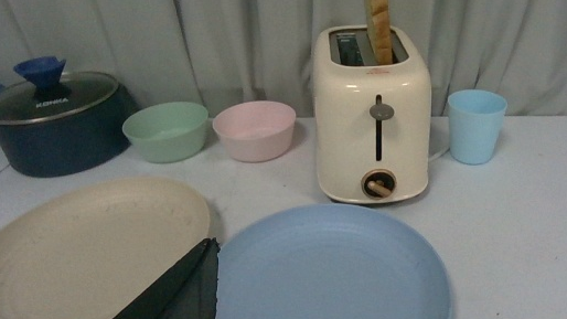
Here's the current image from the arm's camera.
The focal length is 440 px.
Turning the camera which way, left or right, would fail to move the cream toaster toward the centre of the frame?

Left

If the camera had to face away from the cream toaster, which way would it rotate, left or right?

Left

